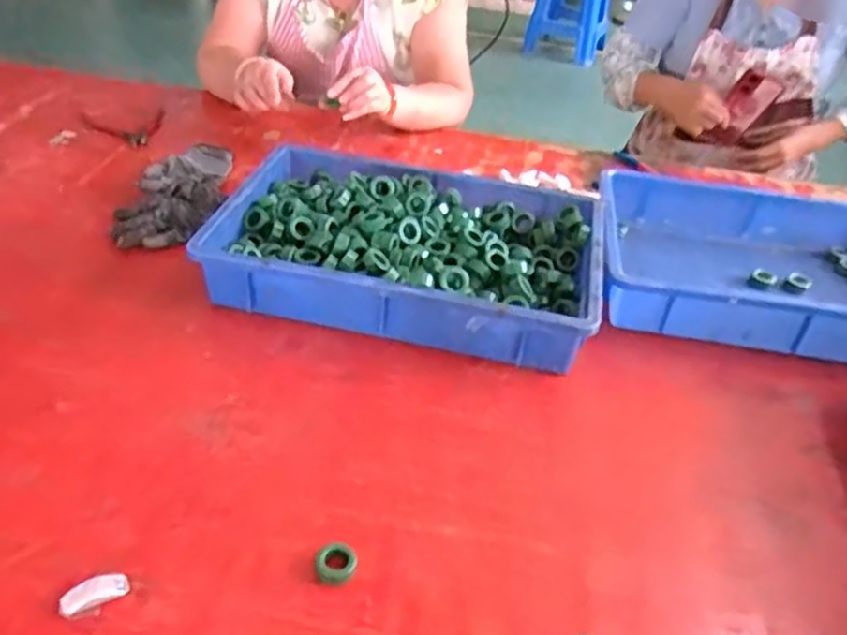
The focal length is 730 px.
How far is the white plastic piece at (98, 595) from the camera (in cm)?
51.9
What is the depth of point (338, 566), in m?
0.549
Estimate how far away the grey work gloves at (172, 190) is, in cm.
98.0
